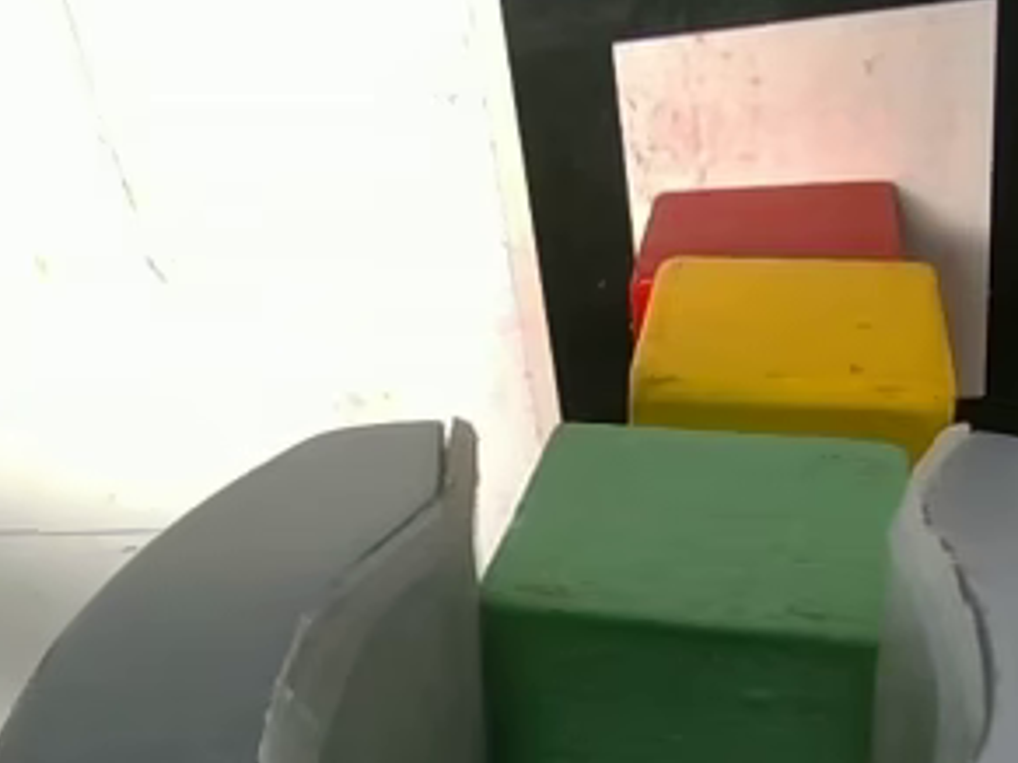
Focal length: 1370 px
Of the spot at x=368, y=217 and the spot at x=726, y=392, the spot at x=368, y=217 is lower.
